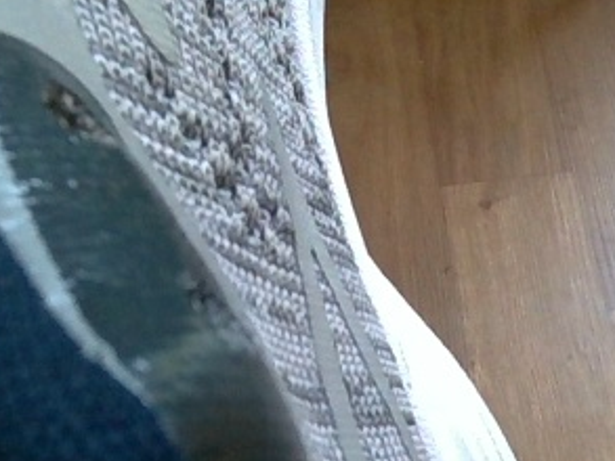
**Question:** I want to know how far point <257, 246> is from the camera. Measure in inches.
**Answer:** approximately 2.9 in

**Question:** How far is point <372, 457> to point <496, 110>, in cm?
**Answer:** approximately 67.2 cm

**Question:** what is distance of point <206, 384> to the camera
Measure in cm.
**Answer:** approximately 5.5 cm

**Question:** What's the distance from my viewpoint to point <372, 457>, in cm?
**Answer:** approximately 7.6 cm

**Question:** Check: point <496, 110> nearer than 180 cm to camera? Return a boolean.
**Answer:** true

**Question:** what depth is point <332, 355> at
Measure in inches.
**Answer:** approximately 3.1 in

